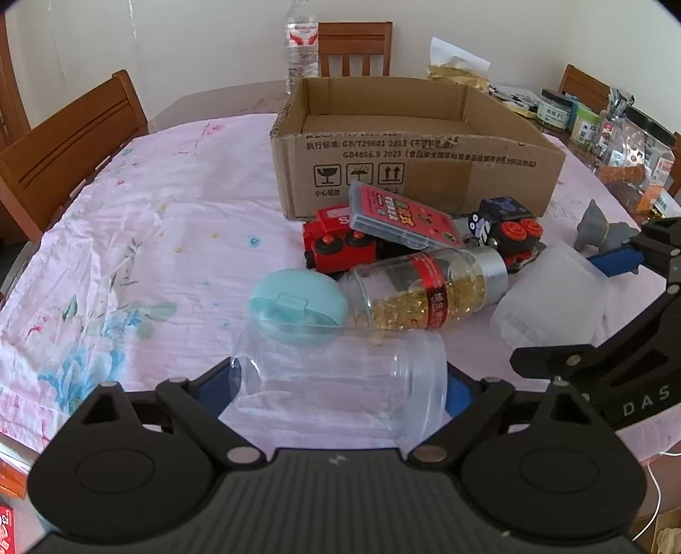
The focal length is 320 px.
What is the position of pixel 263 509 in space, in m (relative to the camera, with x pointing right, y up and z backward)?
(-0.012, -0.038, -0.043)

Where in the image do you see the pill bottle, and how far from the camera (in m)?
(425,290), 0.159 m

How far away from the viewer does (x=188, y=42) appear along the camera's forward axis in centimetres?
96.2

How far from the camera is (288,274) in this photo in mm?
194

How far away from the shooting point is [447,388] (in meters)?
0.12

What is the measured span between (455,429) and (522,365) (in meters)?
0.10

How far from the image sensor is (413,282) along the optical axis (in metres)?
0.16

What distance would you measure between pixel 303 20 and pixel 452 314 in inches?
22.20

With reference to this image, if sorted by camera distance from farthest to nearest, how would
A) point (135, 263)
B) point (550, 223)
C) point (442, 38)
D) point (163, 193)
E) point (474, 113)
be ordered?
point (442, 38) > point (474, 113) > point (163, 193) > point (550, 223) > point (135, 263)

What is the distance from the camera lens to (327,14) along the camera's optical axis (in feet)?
3.09

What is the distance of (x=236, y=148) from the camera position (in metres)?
0.36

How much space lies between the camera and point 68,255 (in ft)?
0.80

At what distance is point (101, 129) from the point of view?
1.438 feet

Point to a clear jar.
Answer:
[340, 379]

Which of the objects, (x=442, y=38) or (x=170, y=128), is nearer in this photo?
(x=170, y=128)

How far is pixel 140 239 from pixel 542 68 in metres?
1.77

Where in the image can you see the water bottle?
[302, 43]

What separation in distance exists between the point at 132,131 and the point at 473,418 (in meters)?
0.74

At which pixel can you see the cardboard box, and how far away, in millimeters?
(408, 166), 224 millimeters

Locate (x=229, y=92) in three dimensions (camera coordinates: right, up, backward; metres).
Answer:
(-0.244, 0.440, -0.596)

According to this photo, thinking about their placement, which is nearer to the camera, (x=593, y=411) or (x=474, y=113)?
(x=593, y=411)

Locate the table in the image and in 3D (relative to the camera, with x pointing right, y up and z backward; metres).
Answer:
(127, 238), at (-0.198, 0.045, -0.252)
